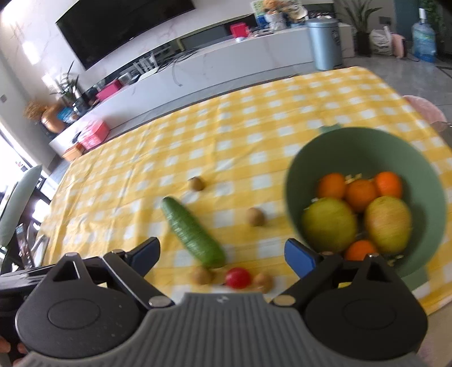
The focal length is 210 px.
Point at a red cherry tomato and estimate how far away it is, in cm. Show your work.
Position in the image: (237, 277)
Endpoints: (225, 278), (251, 278)
Span in the image = 251 − 225 = 26 px
Real span ≈ 3.0 cm
Distance from the camera = focal length × real span ÷ span in the image = 210 × 3.0 ÷ 26 = 24.2 cm
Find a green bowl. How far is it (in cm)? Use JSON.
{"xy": [347, 150], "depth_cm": 24.8}
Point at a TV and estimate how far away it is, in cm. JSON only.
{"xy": [123, 23], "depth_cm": 123.1}
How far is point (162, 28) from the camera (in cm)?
138.8
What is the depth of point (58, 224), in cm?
49.3
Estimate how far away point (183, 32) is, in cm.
143.9
